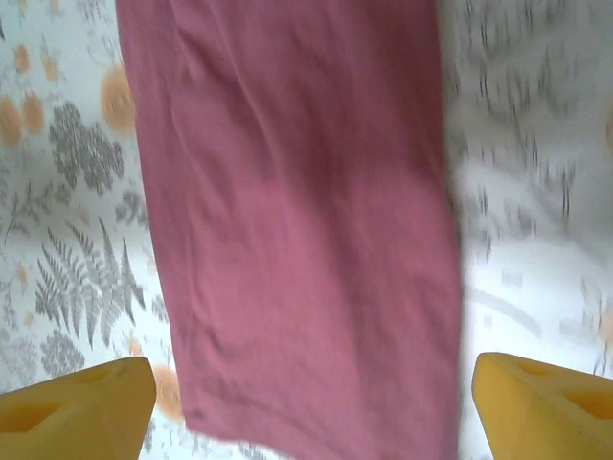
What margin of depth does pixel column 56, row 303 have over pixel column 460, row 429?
roughly 0.152 metres

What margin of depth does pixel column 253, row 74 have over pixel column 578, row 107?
roughly 0.052 metres

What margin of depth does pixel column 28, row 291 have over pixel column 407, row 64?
roughly 0.193 metres

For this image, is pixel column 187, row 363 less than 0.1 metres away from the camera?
no

